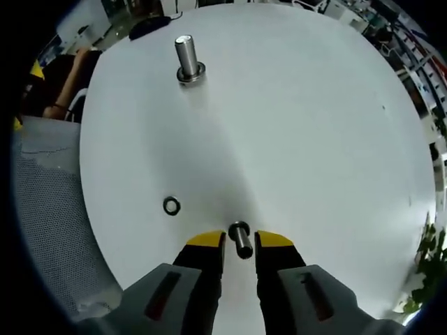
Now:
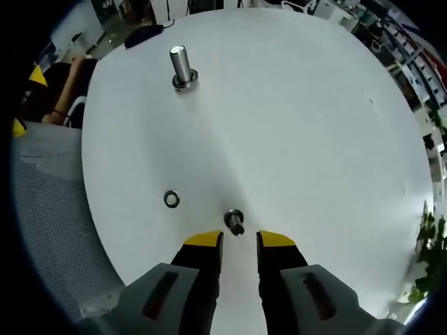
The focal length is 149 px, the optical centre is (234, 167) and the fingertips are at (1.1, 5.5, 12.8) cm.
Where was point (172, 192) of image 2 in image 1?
[172, 198]
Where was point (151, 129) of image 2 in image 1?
[151, 126]
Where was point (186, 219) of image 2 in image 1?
[186, 226]
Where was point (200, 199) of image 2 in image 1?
[203, 206]
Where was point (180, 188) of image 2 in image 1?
[181, 194]
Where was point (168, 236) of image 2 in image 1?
[167, 243]
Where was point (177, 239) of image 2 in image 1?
[176, 244]
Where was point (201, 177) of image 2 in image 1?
[205, 182]
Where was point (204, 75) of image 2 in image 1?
[212, 69]
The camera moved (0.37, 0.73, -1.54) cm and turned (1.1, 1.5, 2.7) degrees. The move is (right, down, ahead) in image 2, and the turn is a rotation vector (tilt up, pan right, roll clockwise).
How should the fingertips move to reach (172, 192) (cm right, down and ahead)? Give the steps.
Match in image 1: (172, 198)
Lens distortion: too large to triangulate
Depth by eye: about 14.6 cm
Right of the camera: about -6.6 cm
Down from the camera: about 2.7 cm
From the fingertips = (right, down, depth) - fingertips = (-6.6, 2.7, 14.6) - (1.1, 5.5, 12.8) = (-7.7, -2.8, 1.8) cm
Is that point where the fingertips would close? no
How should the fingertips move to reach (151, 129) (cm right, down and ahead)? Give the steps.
Match in image 1: (151, 126)
Lens distortion: too large to triangulate
Depth by eye: about 15.9 cm
Right of the camera: about -10.3 cm
Down from the camera: about -4.7 cm
From the fingertips = (right, down, depth) - fingertips = (-10.3, -4.7, 15.9) - (1.1, 5.5, 12.8) = (-11.4, -10.2, 3.1) cm
Is that point where the fingertips would close? no
